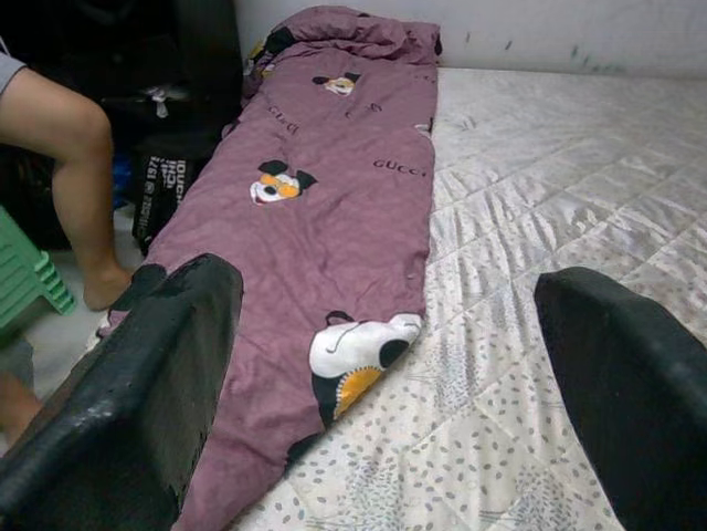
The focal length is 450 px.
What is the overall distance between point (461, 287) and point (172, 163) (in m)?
0.838

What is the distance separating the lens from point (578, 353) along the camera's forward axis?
86 mm

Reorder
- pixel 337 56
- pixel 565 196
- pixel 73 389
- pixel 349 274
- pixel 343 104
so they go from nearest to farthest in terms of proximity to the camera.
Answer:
pixel 73 389
pixel 349 274
pixel 565 196
pixel 343 104
pixel 337 56

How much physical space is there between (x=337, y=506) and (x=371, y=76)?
1032 millimetres

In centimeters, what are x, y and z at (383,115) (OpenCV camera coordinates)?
(6.8, -32.4, 100.1)

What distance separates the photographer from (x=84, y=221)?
973mm

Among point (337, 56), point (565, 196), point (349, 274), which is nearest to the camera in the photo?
point (349, 274)

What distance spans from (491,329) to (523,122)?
2.209 ft

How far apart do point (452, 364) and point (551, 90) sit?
0.995 meters

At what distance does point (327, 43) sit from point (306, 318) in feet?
3.256

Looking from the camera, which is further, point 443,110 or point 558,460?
point 443,110

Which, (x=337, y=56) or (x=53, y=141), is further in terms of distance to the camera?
(x=337, y=56)

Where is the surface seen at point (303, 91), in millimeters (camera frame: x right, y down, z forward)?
(-122, -418, 1108)

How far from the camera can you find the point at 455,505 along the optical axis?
42.3 centimetres

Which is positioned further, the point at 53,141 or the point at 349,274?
the point at 53,141

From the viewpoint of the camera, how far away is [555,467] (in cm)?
45.0

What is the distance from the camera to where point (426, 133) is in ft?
3.102

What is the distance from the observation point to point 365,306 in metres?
0.581

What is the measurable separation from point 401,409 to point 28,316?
1.039 meters

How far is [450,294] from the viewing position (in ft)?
2.066

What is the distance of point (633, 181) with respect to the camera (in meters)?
0.867

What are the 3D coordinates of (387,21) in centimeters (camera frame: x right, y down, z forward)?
(9.4, -66.5, 125.1)

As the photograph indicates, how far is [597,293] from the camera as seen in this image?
0.081 m
